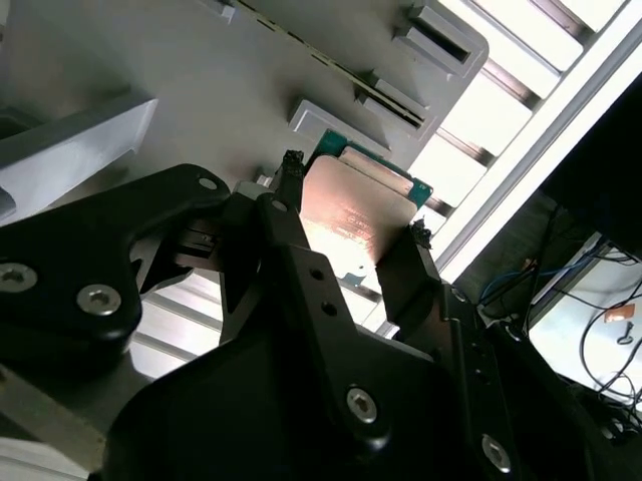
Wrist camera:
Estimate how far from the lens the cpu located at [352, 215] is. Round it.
About 6 in.

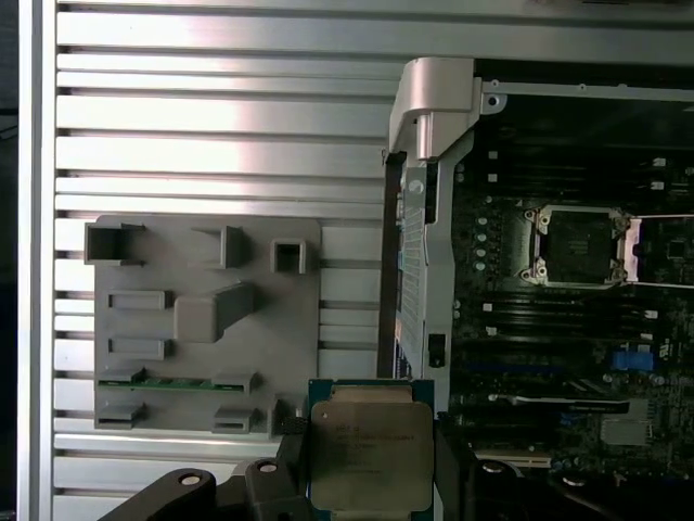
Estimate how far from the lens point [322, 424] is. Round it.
About 6 in.

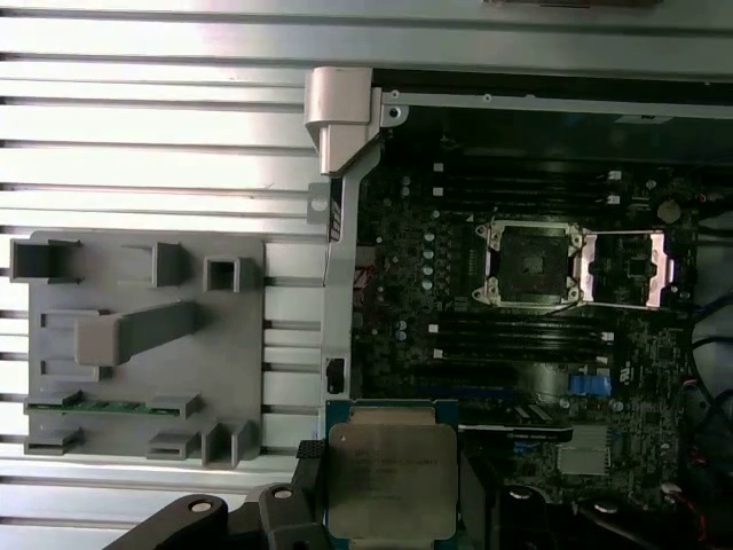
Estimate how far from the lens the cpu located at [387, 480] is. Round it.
About 6 in.

